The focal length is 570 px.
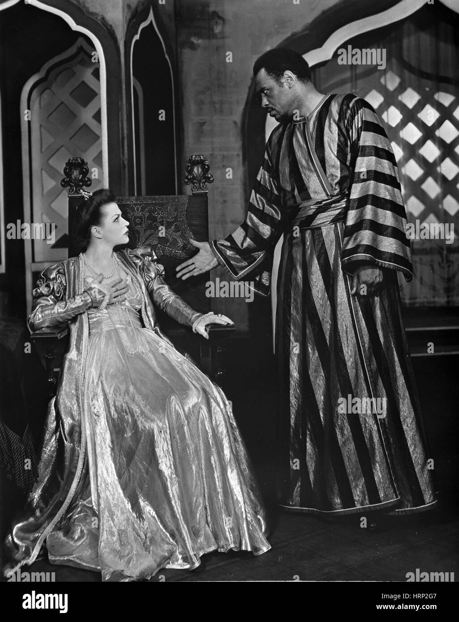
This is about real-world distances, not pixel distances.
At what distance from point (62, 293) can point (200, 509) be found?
120 centimetres

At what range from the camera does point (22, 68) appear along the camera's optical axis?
9.37 ft

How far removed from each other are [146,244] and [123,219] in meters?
0.17

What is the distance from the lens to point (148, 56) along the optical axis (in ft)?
9.39

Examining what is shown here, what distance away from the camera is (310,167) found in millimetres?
2746

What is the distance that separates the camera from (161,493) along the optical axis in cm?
256

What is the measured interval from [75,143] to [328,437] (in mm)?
1906

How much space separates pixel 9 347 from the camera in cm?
279

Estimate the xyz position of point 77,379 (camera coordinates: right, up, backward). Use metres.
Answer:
(-0.71, -0.32, -2.66)

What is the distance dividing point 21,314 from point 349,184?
1.72 metres

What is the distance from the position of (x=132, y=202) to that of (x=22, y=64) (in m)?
0.89

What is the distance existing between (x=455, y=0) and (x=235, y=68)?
3.80 ft

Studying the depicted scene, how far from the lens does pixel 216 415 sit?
2.67 m

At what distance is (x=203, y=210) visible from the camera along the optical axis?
284cm

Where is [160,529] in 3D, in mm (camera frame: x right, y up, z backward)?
(-303, -967, -2525)

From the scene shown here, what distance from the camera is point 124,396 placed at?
8.54 feet

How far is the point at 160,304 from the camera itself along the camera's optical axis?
2826 millimetres

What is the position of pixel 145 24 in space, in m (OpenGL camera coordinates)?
(-0.42, 1.43, -2.86)
